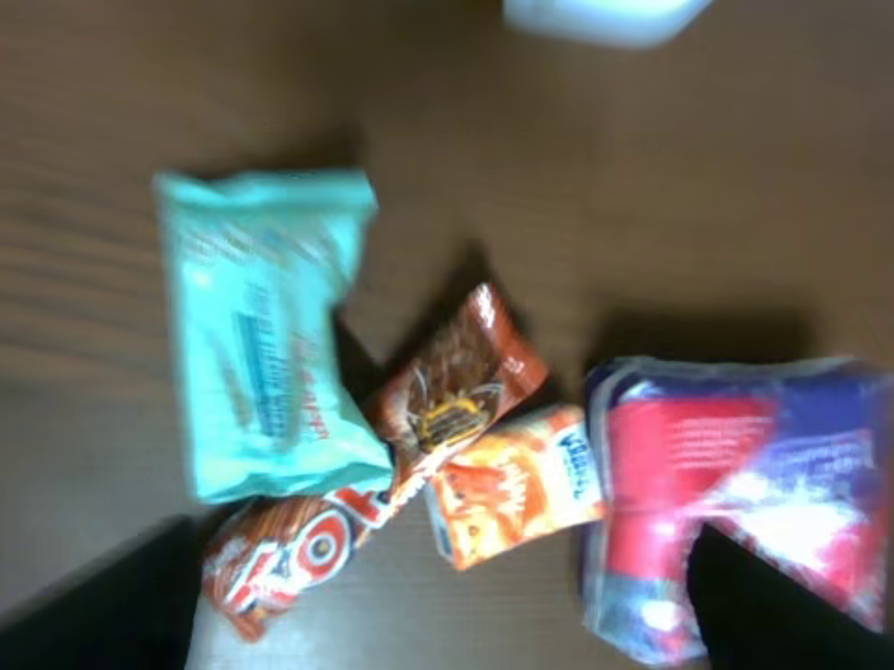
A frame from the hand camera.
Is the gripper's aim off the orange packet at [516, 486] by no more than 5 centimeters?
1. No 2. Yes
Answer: 1
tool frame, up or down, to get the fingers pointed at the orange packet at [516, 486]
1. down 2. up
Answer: 1
